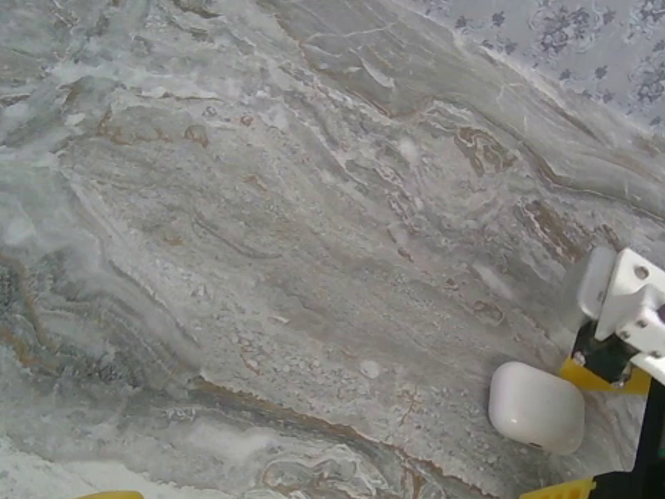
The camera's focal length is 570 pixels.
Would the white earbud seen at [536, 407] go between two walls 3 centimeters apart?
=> No.
